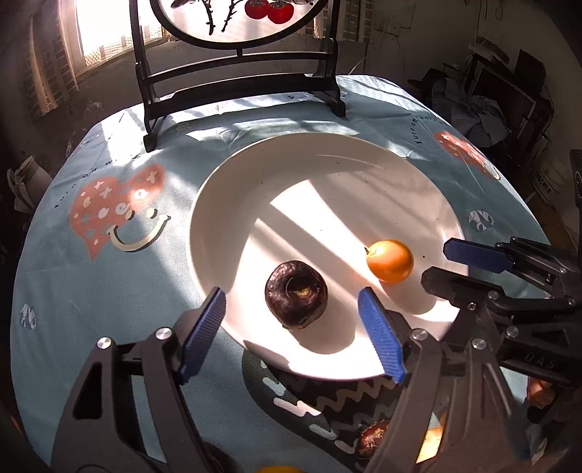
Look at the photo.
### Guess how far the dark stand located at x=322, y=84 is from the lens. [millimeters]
373mm.

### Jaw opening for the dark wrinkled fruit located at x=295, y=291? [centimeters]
4.2cm.

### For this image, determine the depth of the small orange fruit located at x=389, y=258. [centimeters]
15.4cm.

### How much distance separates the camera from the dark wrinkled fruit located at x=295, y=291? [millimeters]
145mm.

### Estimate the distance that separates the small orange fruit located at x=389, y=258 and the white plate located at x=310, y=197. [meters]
0.107m.

